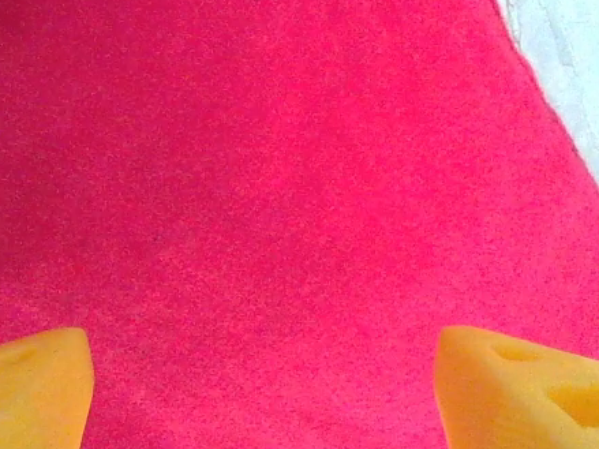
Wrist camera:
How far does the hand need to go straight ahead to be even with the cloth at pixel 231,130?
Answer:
Roughly 45mm
